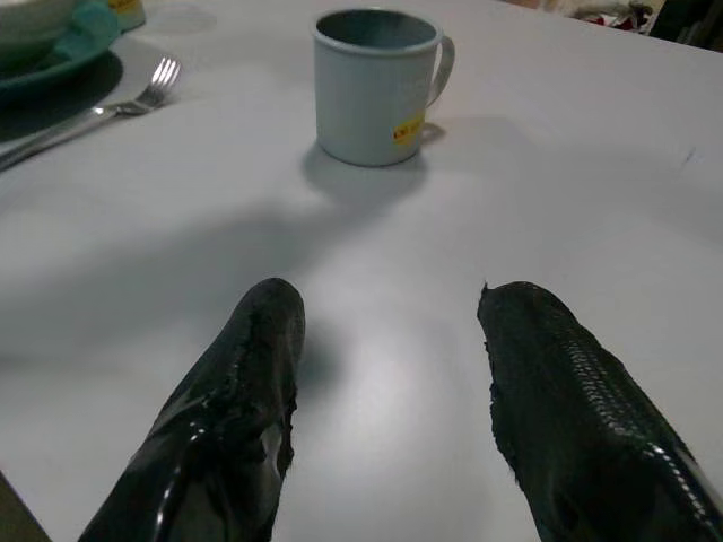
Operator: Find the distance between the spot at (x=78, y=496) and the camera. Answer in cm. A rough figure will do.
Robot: 17
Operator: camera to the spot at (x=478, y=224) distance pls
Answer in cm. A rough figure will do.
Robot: 28
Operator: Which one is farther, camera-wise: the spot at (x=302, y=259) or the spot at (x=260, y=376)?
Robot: spot at (x=302, y=259)
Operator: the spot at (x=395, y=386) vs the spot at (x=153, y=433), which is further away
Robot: spot at (x=395, y=386)
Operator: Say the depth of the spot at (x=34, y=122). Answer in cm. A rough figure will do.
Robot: 35
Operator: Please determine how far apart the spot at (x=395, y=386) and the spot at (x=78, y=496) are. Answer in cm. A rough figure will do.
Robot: 13
